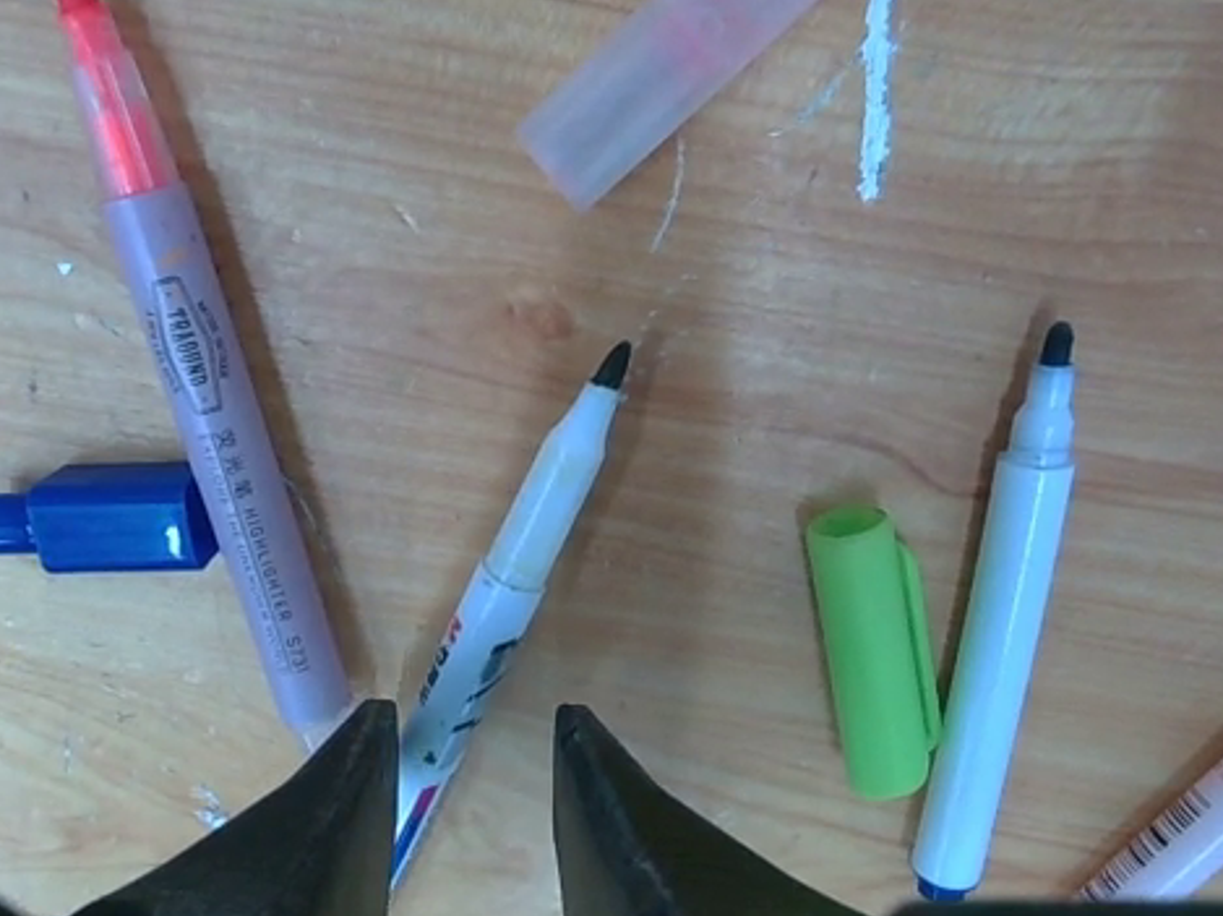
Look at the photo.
[request] Which way in the image should the blue cap located at column 100, row 523 be dragged so it ends up nearer the pink cap located at column 679, row 76, right or left?
[reply] right
[request] Which side edge, right or left, could the green cap located at column 872, row 645 reach with the shorter sideways trip?
[reply] right
[request] Dragging the mouse pointer from the green cap located at column 872, row 645 to the blue cap located at column 100, row 523 in this image, which way would it move, right or left?
[reply] left
[request] If you index the photo as a matrix with rows counted from the top, does the pink cap located at column 679, row 76 sit in a later row than the blue cap located at column 100, row 523?
[reply] no
